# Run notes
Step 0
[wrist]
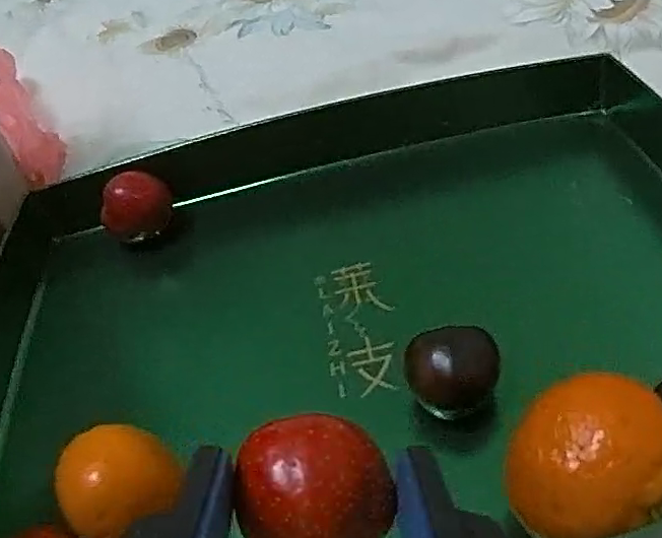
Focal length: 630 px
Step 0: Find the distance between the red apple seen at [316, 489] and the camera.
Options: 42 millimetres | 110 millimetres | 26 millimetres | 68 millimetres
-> 110 millimetres
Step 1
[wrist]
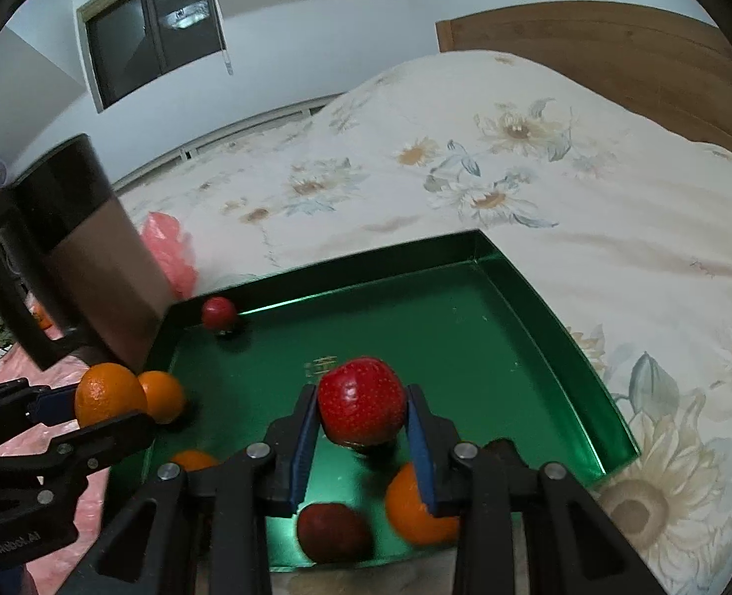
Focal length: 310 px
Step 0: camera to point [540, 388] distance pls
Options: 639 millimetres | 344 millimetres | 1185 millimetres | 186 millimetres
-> 186 millimetres
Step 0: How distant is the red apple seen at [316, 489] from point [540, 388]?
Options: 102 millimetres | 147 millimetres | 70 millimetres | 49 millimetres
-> 102 millimetres
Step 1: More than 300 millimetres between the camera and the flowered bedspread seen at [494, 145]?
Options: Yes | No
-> Yes
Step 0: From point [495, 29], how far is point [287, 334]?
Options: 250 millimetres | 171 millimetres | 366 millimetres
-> 250 millimetres
